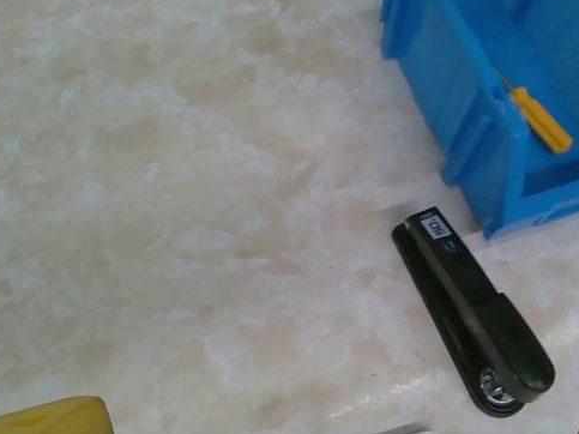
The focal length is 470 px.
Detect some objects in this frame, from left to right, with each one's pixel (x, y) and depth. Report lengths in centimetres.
- black stapler: [502, 366], 28.7 cm
- yellow screwdriver: [542, 122], 39.8 cm

